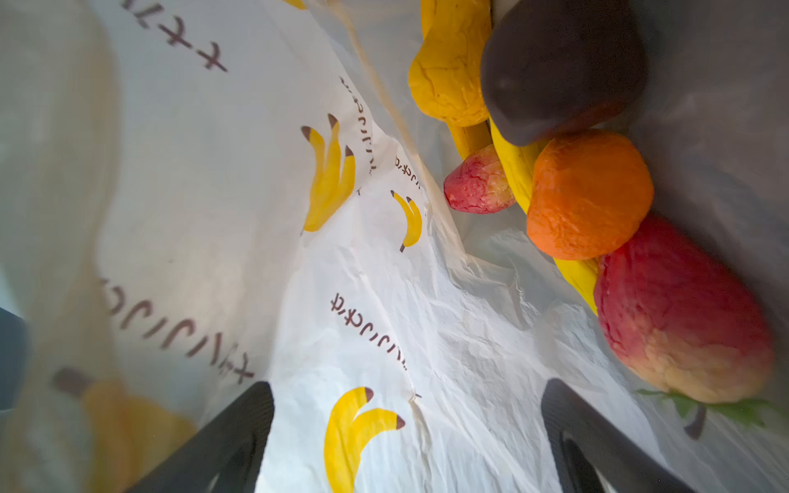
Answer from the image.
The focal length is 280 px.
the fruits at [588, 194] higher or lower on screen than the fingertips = higher
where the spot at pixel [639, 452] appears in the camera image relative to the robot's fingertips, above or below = below
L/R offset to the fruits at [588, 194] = 8 cm to the right
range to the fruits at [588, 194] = 12 cm
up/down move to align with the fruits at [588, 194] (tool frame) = 5 cm up
